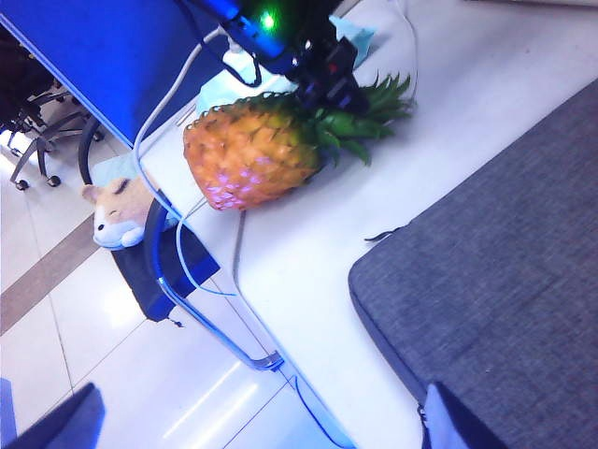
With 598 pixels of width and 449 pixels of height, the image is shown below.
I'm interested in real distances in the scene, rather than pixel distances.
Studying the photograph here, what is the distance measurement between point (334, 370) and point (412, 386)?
0.212 ft

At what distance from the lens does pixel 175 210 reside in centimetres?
53.4

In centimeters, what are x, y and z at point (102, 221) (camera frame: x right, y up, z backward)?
(-48.0, 0.4, -101.5)

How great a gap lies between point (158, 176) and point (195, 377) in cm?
94.5

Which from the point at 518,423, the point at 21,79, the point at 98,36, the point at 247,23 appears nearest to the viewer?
the point at 518,423

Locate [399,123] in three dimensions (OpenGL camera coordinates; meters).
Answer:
(0.097, 0.101, -0.434)

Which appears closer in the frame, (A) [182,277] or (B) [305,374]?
(B) [305,374]

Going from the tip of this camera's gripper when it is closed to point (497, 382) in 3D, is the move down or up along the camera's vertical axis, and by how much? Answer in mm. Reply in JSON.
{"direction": "down", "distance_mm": 52}

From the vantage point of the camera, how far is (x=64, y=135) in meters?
2.955

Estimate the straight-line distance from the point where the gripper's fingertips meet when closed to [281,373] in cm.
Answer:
118.9

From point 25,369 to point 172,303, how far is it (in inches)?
48.95

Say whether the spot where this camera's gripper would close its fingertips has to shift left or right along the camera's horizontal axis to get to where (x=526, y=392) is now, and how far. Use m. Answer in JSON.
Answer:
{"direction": "right", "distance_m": 0.129}

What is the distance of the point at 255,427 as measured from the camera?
1.158m

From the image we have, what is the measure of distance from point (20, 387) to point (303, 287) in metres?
1.833

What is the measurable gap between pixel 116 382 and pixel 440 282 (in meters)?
1.488

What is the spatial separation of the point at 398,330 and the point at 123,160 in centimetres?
101.8

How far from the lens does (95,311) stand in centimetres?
176.0

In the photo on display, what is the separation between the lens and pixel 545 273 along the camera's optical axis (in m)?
0.264

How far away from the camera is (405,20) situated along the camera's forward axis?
543 mm

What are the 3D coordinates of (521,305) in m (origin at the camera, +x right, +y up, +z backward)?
(0.132, -0.050, -0.259)

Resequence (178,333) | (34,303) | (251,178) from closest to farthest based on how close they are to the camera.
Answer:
1. (251,178)
2. (178,333)
3. (34,303)

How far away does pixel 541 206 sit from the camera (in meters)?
0.291

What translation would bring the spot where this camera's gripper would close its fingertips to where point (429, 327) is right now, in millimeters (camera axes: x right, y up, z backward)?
(89, -30, -177)

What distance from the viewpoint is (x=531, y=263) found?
0.272 metres

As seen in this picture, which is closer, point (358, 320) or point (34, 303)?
point (358, 320)

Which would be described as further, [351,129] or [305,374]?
[351,129]

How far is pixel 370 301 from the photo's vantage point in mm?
300
